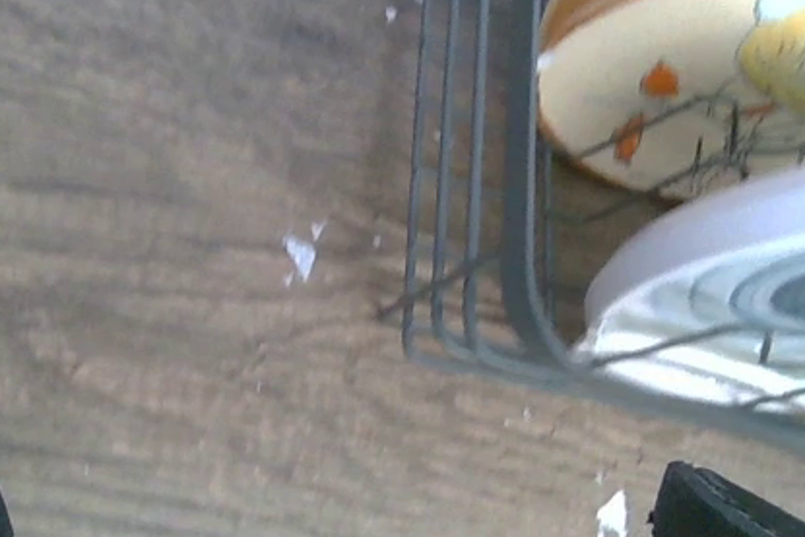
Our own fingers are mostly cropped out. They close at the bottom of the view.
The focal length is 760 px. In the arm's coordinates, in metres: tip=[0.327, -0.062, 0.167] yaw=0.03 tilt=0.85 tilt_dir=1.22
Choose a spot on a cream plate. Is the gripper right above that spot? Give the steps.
Cream plate: pixel (784, 293)
Where the gripper would land: (129, 514)
Error right in the picture ≈ 0.174 m
Error up in the picture ≈ 0.061 m
Picture right, in the arm's axes = (cos(yaw), sin(yaw)) = (cos(0.03), sin(0.03)) = (1.000, 0.030)
Picture up, in the arm's axes = (-sin(yaw), cos(yaw)) = (-0.030, 1.000)
Move = error right × picture right + error up × picture up = 0.174 × (1.000, 0.030) + 0.061 × (-0.030, 1.000) = (0.172, 0.066) m
Target = tip + move = (0.327, -0.062) + (0.172, 0.066) = (0.499, 0.004) m
Length of the move = √(0.172² + 0.066²) = 0.184 m
Lined up (within 0.02 m)? 0.184 ≥ 0.02, so no
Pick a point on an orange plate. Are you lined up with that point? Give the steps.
Orange plate: pixel (726, 41)
Where the gripper would land: (129, 514)
Error right in the picture ≈ 0.162 m
Error up in the picture ≈ 0.143 m
Picture right, in the arm's axes = (cos(yaw), sin(yaw)) = (cos(0.03), sin(0.03)) = (1.000, 0.030)
Picture up, in the arm's axes = (-sin(yaw), cos(yaw)) = (-0.030, 1.000)
Move = error right × picture right + error up × picture up = 0.162 × (1.000, 0.030) + 0.143 × (-0.030, 1.000) = (0.158, 0.148) m
Target = tip + move = (0.327, -0.062) + (0.158, 0.148) = (0.485, 0.086) m
Length of the move = √(0.158² + 0.148²) = 0.216 m
Lined up (within 0.02 m)? 0.216 ≥ 0.02, so no
